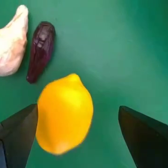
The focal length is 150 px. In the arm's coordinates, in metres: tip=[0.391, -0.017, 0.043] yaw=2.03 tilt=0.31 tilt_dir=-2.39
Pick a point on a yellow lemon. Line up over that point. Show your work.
Yellow lemon: pixel (65, 114)
Going straight down, the gripper lands at: (80, 109)
Offset right in the picture ≈ -0.012 m
Offset up in the picture ≈ -0.003 m
Picture right, in the arm's axes = (cos(yaw), sin(yaw)) = (cos(2.03), sin(2.03)) = (-0.443, 0.896)
Picture up, in the arm's axes = (-sin(yaw), cos(yaw)) = (-0.896, -0.443)
Move = offset right * picture right + offset up * picture up = -0.012 * (-0.443, 0.896) + (-0.003) * (-0.896, -0.443) = (0.008, -0.009) m
New position = tip + move = (0.391, -0.017) + (0.008, -0.009) = (0.399, -0.026) m
Distance to move = sqrt(0.008^2 + (-0.009)^2) = 0.012 m
Already lined up (within 0.02 m)? 0.012 < 0.02, so yes
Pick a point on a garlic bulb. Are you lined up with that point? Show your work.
Garlic bulb: pixel (1, 44)
Going straight down, the gripper lands at: (80, 109)
Offset right in the picture ≈ -0.064 m
Offset up in the picture ≈ 0.051 m
Picture right, in the arm's axes = (cos(yaw), sin(yaw)) = (cos(2.03), sin(2.03)) = (-0.443, 0.896)
Picture up, in the arm's axes = (-sin(yaw), cos(yaw)) = (-0.896, -0.443)
Move = offset right * picture right + offset up * picture up = -0.064 * (-0.443, 0.896) + 0.051 * (-0.896, -0.443) = (-0.017, -0.080) m
New position = tip + move = (0.391, -0.017) + (-0.017, -0.080) = (0.374, -0.097) m
Distance to move = sqrt((-0.017)^2 + (-0.080)^2) = 0.082 m
Lined up (within 0.02 m)? 0.082 >= 0.02, so no
